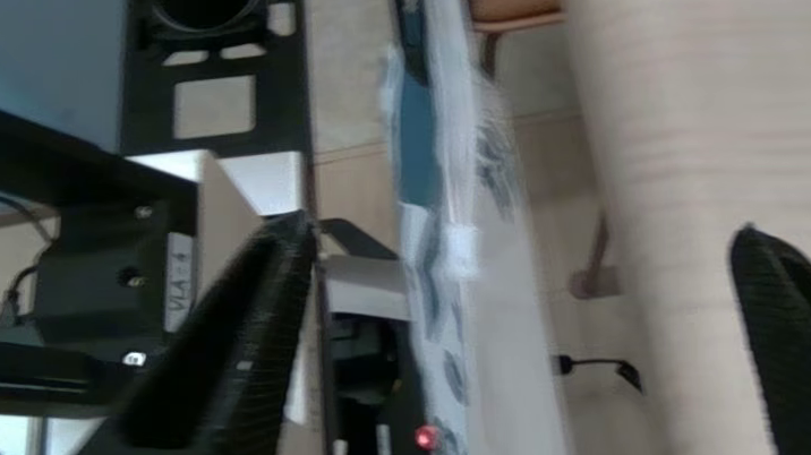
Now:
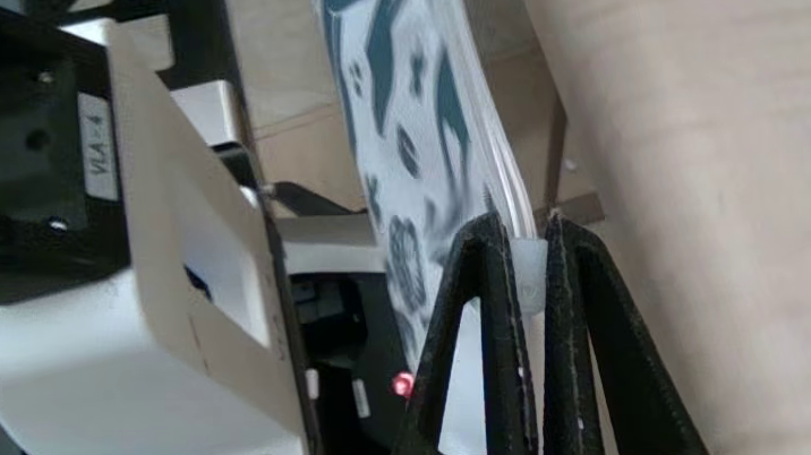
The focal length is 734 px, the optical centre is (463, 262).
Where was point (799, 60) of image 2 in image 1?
out of view
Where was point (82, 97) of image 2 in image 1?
[171, 236]
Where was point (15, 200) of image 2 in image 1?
[104, 330]
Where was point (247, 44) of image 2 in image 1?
[324, 69]
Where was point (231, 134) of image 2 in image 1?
[296, 201]
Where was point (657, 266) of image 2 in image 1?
[675, 439]
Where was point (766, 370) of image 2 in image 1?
out of view
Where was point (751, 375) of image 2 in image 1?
out of view
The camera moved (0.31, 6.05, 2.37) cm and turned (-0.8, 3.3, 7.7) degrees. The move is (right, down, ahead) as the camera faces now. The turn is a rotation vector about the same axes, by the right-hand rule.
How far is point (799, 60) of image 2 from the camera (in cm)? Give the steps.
Match in image 1: out of view, so can't triangulate
Depth by eye: about 33.3 cm
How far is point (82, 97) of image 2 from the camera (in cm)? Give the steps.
Match in image 1: (171, 236)
Lens distortion: small
Without the rotation = (171, 236) rotated by (0.8, -3.3, -7.7) degrees = (119, 268)
Shift in y = 268 - 97 = 171 px
Pixels from centre = 268 - 262 = 6 px
Depth = (focal length * move down - pixels from centre * move ahead) / shift = (734 * 6.05 - 6 * 2.37) / 171 = (4440.7 - 14.22) / 171 = 4426.48 / 171 = 25.9 cm
